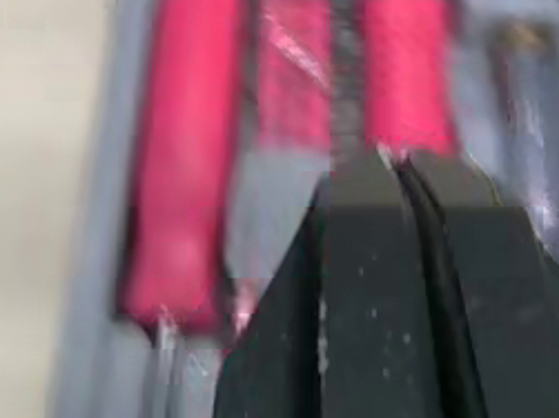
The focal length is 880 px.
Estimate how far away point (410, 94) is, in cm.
20.4
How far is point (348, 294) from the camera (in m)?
0.066
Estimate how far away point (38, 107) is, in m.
0.215
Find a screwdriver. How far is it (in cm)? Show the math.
Position in the image: (188, 105)
Edge pixels: (121, 297), (218, 305)
Size in the image = sqrt((218 - 121)^2 + (305 - 297)^2) = 97 px
True size ≈ 2.1 cm
Distance from the camera = focal length * true size / size in the image = 880 * 2.1 / 97 = 19.1 cm
